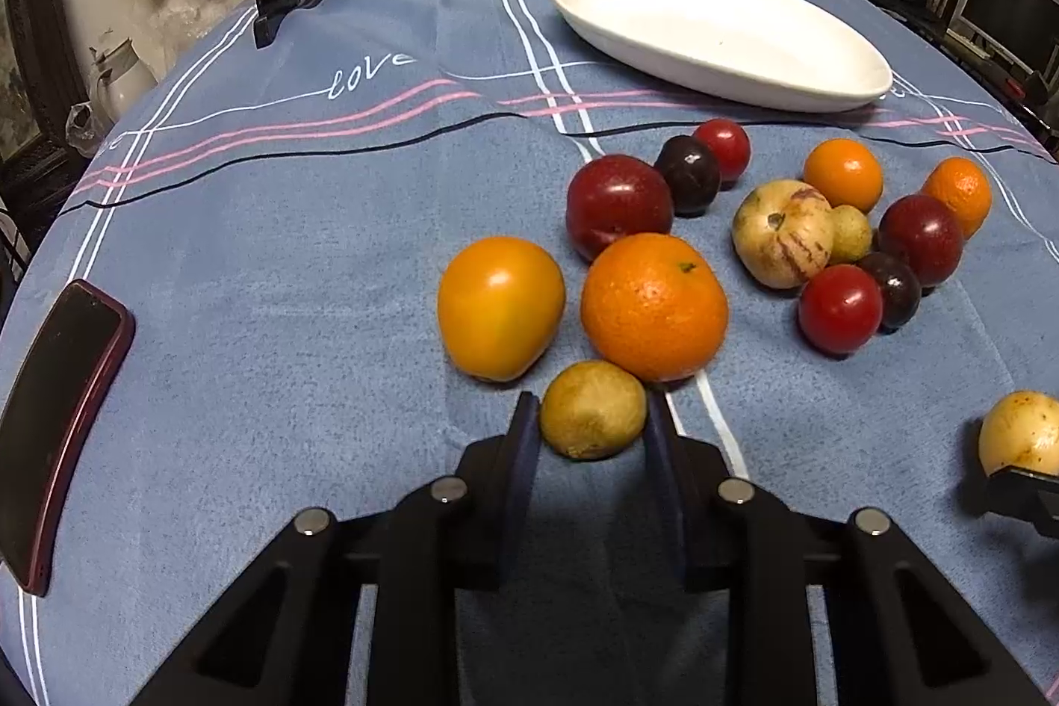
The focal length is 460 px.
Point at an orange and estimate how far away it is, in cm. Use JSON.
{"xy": [654, 302], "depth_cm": 11.8}
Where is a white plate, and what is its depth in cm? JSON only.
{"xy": [703, 30], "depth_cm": 31.1}
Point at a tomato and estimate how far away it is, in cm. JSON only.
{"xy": [841, 306], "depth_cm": 13.3}
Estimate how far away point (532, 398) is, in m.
0.119
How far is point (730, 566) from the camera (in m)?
0.063
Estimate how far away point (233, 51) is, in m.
0.290
